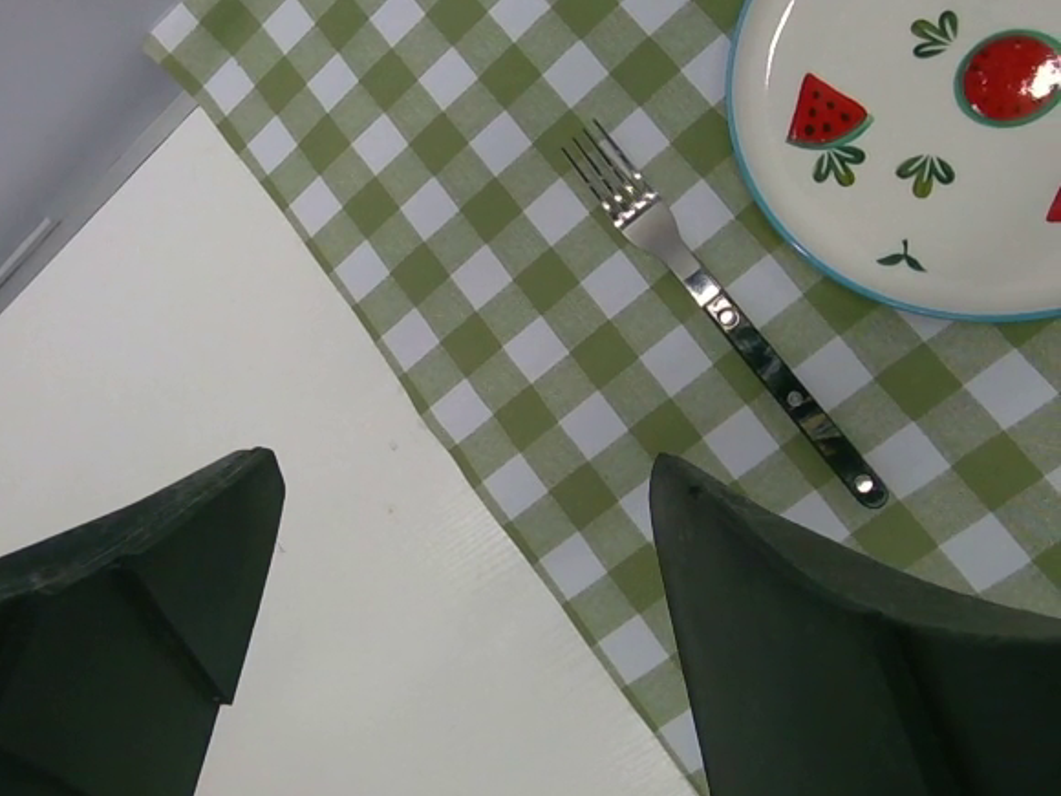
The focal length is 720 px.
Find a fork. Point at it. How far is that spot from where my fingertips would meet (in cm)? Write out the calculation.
Where the fingertips would meet: at (461, 461), depth ≈ 15.0 cm
Fork: at (635, 211), depth ≈ 34.4 cm
Forward = object depth - fingertip depth = 34.4 - 15.0 = 19.4 cm
Right of the fingertips ≈ 7.8 cm
Down from the fingertips ≈ -9.9 cm
Straight-line distance = √(forward² + right² + down²) = √(19.4² + 7.8² + (-9.9)²) = 23.1 cm
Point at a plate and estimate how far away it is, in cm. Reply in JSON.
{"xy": [897, 70], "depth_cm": 30.6}
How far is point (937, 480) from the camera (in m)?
0.305
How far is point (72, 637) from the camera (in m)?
0.076
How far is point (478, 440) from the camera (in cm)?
36.8
